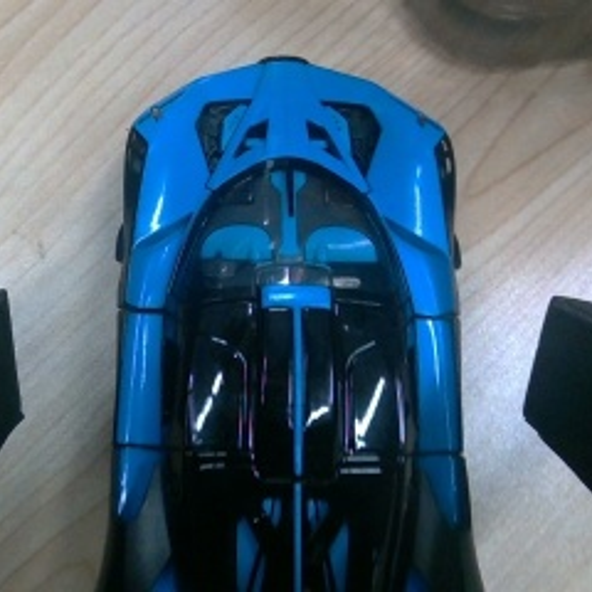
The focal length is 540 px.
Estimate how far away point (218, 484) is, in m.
0.086
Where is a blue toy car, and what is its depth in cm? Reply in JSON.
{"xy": [292, 489], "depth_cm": 8.4}
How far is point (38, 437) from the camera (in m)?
0.119
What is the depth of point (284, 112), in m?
0.113
